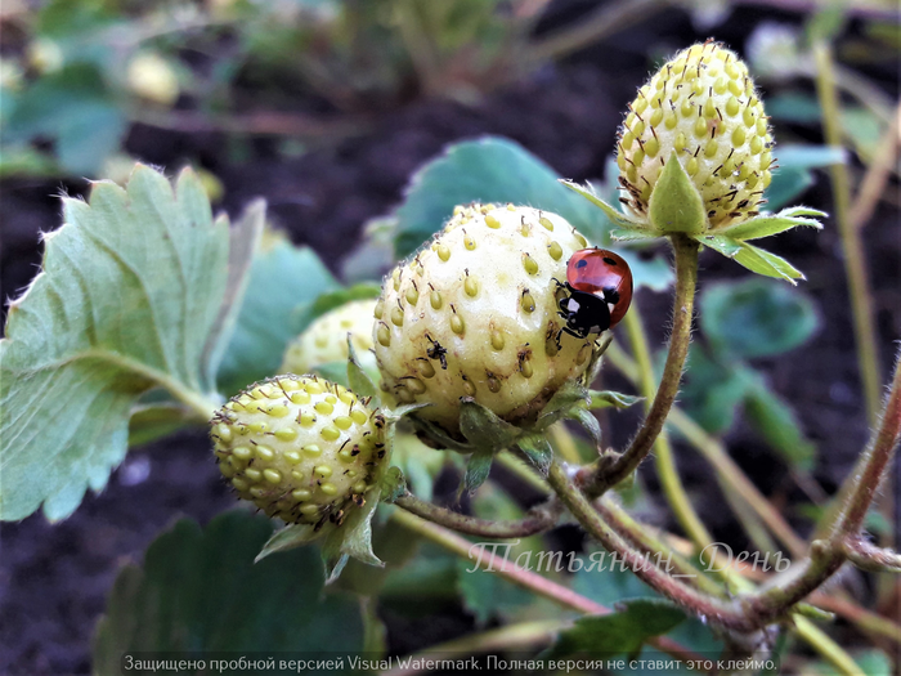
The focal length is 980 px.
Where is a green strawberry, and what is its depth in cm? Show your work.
Position in the image: (482, 317)
Edge pixels: (417, 415), (548, 214)
Size in pixels = sqrt((548 - 417)^2 + (415 - 214)^2) = 240 px
True size ≈ 1.9 cm
Depth = focal length * true size / size in pixels = 980 * 1.9 / 240 = 7.8 cm
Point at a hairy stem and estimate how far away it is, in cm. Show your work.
Position in the image: (520, 574)
Edge pixels: (391, 515), (695, 657)
Size in pixels = sqrt((695 - 391)^2 + (657 - 515)^2) = 336 px
True size ≈ 3.6 cm
Depth = focal length * true size / size in pixels = 980 * 3.6 / 336 = 10.5 cm
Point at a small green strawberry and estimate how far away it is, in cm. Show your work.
Position in the image: (702, 162)
Edge pixels: (666, 65), (758, 273)
Size in pixels = sqrt((758 - 666)^2 + (273 - 65)^2) = 227 px
True size ≈ 1.8 cm
Depth = focal length * true size / size in pixels = 980 * 1.8 / 227 = 7.8 cm
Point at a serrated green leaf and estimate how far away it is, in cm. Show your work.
Position in the image: (224, 599)
Edge pixels: (108, 601), (350, 596)
Size in pixels = sqrt((350 - 108)^2 + (601 - 596)^2) = 242 px
True size ≈ 2.6 cm
Depth = focal length * true size / size in pixels = 980 * 2.6 / 242 = 10.5 cm
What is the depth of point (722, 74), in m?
0.078
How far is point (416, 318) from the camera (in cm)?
7.8
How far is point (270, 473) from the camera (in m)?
0.075
